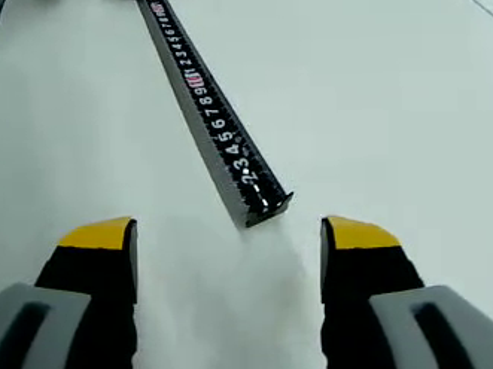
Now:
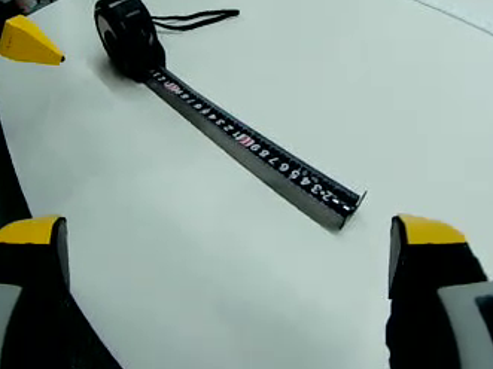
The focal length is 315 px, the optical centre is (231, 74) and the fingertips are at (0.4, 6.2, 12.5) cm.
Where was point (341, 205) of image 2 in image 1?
[260, 197]
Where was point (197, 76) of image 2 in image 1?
[191, 5]
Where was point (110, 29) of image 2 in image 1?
out of view
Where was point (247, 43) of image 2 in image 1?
out of view
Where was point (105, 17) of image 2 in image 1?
out of view
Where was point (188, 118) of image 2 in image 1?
[155, 41]
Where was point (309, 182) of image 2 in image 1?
[236, 152]
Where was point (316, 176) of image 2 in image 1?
[249, 148]
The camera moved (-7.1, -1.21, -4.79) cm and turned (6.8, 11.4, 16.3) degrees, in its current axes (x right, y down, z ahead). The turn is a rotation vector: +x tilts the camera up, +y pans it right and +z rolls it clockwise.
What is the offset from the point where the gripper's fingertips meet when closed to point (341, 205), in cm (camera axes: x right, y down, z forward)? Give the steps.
Match in image 1: (260, 197)
Lens distortion: too large to triangulate
Depth by eye ≈ 19.1 cm
Right of the camera ≈ 7.4 cm
Down from the camera ≈ 8.9 cm
Offset = (right, down, depth) - fingertips = (7.4, 8.9, 19.1) - (0.4, 6.2, 12.5) = (7.0, 2.7, 6.6) cm
Would closing now pinch that exact spot? no
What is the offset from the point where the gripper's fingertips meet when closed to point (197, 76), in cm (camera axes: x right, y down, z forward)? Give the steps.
Match in image 1: (191, 5)
Lens distortion: small
Corrected for the turn = (191, 5) rotated by (-6.8, -11.4, -16.3) degrees = (113, 64)
Parallax in x = 113 - 197 = -84 px
Pixels from centre = 113 - 231 = -118 px
Depth = (focal length · move right - pixels from centre · move ahead) / parallax = (315 · (-7.1) - (-118) · (-4.79)) / (-84) = (-2236.5 - 565.22) / (-84) = -2801.72 / (-84) = 33.4 cm
Right of the camera = (x - centre x) · depth / focal length = (197 - 231) · 33.4 / 315 = -3.6 cm
Down from the camera = (y - centre y) · depth / focal length = (76 - 74) · 33.4 / 315 = 0.2 cm
Offset = (right, down, depth) - fingertips = (-3.6, 0.2, 33.4) - (0.4, 6.2, 12.5) = (-4.0, -6.0, 20.9) cm
Would closing now pinch that exact spot? no
